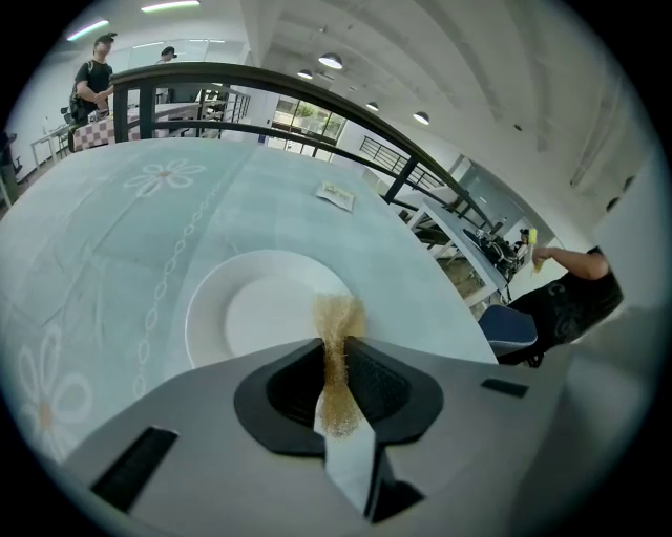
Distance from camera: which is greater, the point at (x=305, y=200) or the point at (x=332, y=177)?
the point at (x=332, y=177)

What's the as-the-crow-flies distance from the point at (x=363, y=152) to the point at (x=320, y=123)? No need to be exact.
approx. 2.10 m

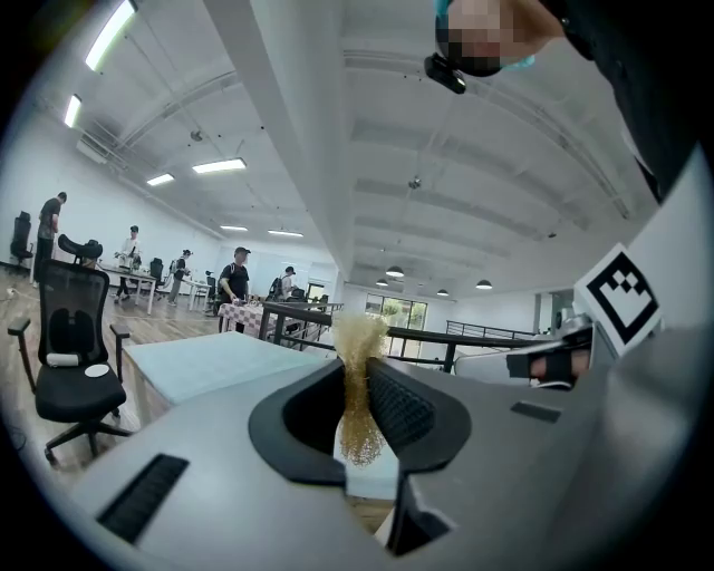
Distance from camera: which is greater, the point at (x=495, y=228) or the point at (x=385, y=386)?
the point at (x=495, y=228)

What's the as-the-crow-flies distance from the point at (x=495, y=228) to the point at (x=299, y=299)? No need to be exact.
approx. 5.04 m

